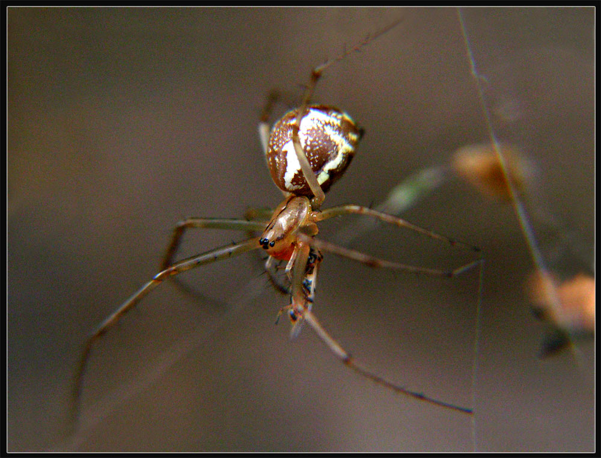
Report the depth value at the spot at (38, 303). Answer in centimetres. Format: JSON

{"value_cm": 3.2}

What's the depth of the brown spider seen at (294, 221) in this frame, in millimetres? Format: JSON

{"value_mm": 21}

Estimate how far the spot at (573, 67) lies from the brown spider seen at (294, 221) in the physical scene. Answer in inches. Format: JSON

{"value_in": 0.5}

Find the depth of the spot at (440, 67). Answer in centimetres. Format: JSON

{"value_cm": 2.9}

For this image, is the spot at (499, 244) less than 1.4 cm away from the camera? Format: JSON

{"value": false}

